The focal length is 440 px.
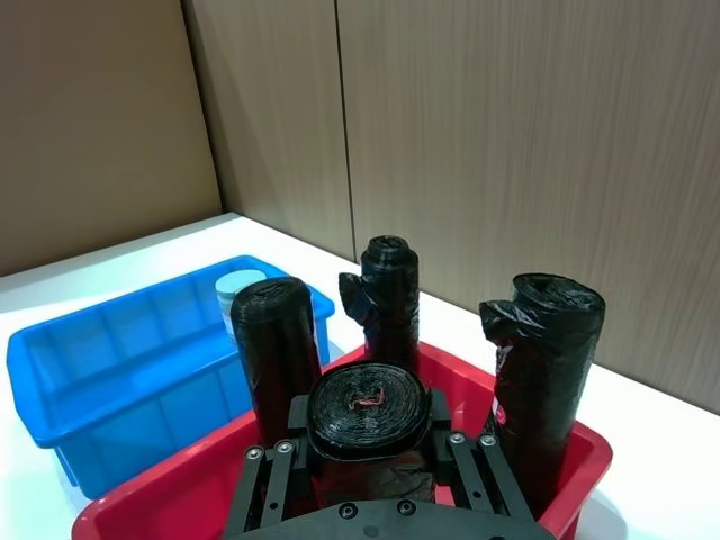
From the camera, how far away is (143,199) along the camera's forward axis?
820 mm

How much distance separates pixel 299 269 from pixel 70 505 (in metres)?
0.40

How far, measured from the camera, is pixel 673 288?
34.8 centimetres

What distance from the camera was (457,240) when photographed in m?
0.50

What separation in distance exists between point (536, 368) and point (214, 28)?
2.484 ft

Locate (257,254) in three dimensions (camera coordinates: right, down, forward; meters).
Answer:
(-0.162, -0.025, 0.713)

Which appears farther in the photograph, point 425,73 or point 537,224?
point 425,73

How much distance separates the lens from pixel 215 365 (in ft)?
1.12

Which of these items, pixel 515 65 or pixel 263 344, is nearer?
pixel 263 344

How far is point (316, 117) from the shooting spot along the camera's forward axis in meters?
0.61

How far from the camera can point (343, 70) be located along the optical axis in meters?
0.54

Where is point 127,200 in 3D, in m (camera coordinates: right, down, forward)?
(-0.420, -0.127, 0.803)

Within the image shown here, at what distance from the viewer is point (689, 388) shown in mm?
364

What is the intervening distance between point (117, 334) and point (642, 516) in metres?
0.47

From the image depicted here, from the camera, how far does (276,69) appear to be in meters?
0.65

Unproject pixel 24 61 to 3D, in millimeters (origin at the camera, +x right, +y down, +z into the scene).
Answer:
(-493, -309, 649)

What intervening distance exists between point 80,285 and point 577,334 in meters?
0.69

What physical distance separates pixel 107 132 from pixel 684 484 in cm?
87.7

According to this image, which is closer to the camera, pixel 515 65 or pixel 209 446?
pixel 209 446

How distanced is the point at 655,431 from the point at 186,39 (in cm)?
88.6

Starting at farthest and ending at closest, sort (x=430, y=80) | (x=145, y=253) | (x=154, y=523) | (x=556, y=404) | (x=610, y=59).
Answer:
1. (x=145, y=253)
2. (x=430, y=80)
3. (x=610, y=59)
4. (x=154, y=523)
5. (x=556, y=404)

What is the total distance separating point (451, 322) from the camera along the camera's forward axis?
19.89 inches

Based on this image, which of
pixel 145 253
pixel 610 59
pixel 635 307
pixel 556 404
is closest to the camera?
pixel 556 404
